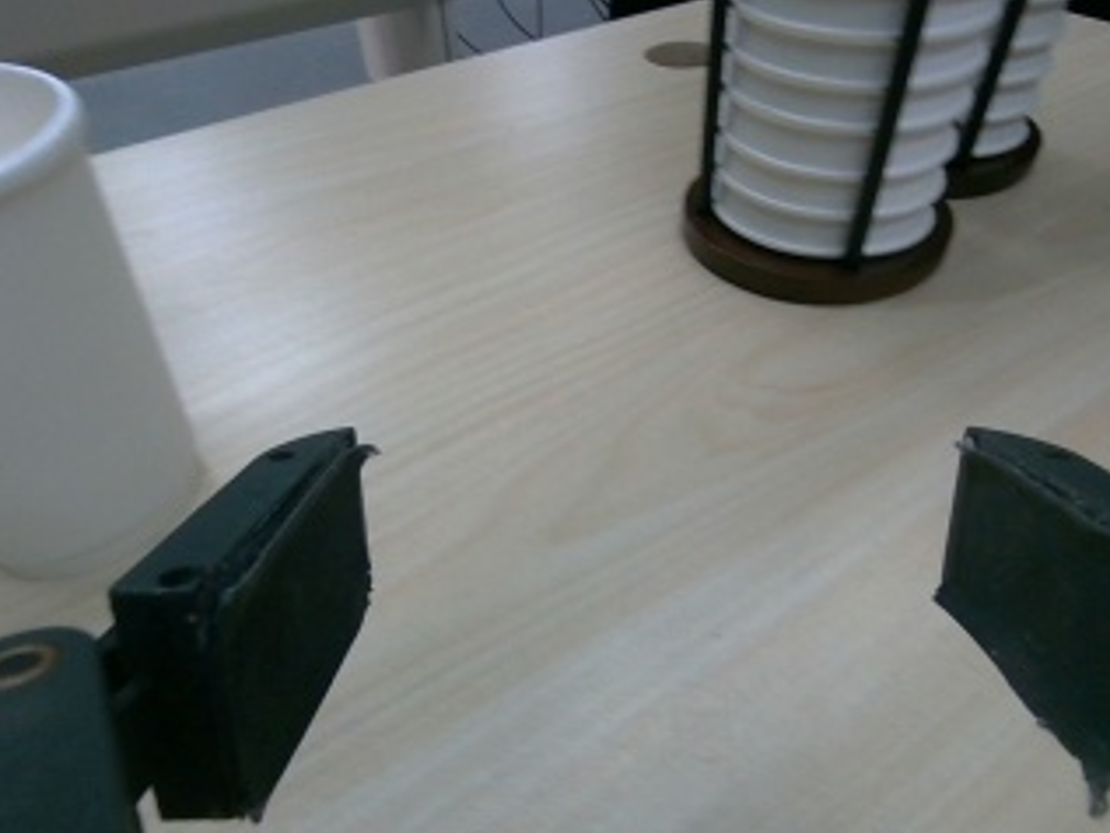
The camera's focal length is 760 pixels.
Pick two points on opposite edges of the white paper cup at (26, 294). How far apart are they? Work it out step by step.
Actual span ≈ 12.4 cm
Opposite edges: (26, 71), (26, 575)
Span in pixels = 575 - 71 = 504 px
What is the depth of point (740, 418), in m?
0.236
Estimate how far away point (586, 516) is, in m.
0.209
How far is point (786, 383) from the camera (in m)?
0.247
